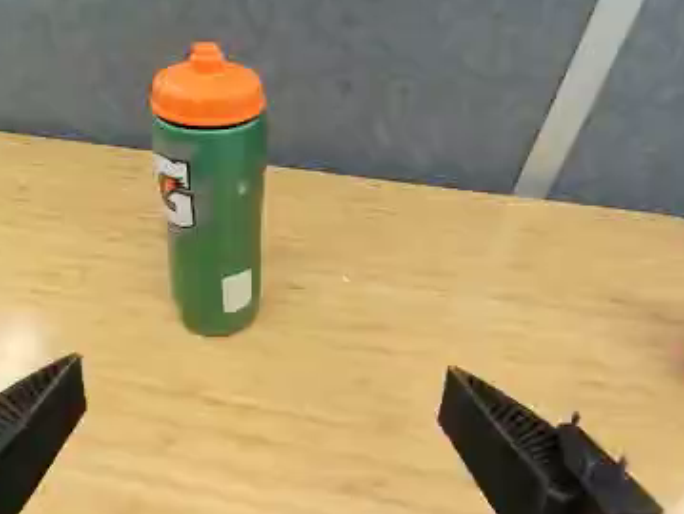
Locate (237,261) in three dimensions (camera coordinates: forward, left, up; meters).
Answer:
(0.329, 0.078, -0.004)

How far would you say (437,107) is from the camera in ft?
1.92

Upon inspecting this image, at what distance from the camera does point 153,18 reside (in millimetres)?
521

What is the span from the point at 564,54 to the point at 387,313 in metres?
0.36

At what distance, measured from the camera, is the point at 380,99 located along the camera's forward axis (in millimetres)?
580

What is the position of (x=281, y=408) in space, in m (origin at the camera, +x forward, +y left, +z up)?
(0.336, 0.046, -0.114)

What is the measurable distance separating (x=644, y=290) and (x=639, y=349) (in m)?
0.09

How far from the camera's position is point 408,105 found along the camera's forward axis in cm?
58.4

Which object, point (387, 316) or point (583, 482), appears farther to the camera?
point (387, 316)

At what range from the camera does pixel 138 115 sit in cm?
59.4

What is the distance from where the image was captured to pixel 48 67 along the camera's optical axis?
0.55 metres

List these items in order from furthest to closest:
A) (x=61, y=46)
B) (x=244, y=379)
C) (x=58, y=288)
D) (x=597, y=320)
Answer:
(x=61, y=46), (x=597, y=320), (x=58, y=288), (x=244, y=379)

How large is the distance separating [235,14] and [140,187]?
231 mm

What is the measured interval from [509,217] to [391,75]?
0.719 ft

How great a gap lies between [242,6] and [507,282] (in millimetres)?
417

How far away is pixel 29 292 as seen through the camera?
0.38 m

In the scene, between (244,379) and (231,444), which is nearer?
(231,444)

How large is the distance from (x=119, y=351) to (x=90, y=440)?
78 mm

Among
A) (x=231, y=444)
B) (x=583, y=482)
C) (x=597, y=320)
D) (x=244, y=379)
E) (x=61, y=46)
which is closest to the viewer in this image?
(x=583, y=482)

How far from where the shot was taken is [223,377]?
0.35m

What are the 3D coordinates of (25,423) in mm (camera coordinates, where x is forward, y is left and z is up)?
(120, 94, -50)

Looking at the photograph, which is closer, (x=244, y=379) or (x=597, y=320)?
(x=244, y=379)

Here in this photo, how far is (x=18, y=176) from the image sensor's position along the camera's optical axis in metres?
0.51
